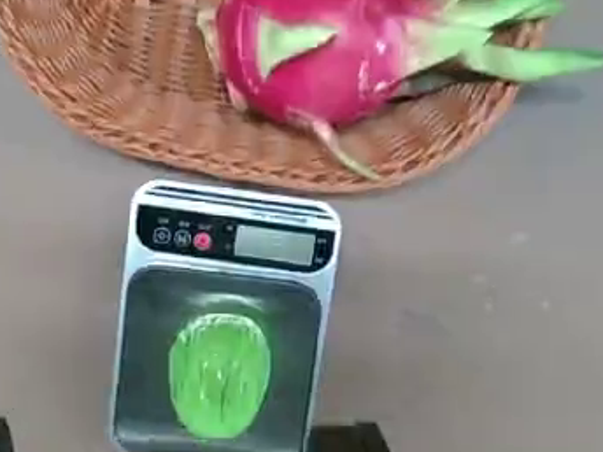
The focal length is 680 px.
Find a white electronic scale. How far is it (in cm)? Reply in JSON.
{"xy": [144, 374], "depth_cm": 48.4}
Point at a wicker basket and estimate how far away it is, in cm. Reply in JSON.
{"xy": [92, 6], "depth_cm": 47.1}
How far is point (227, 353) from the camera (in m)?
0.41
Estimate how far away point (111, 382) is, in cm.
51.5
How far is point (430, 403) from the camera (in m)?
0.50
